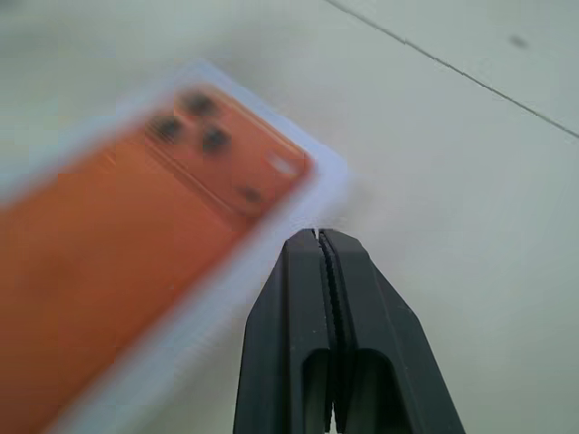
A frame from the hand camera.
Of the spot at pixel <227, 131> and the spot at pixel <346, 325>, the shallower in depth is the spot at pixel <346, 325>.
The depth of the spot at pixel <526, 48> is 0.247m.
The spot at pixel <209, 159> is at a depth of 0.162m.
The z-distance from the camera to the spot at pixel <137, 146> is 0.162m.
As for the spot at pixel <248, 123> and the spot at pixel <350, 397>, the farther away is the spot at pixel <248, 123>.
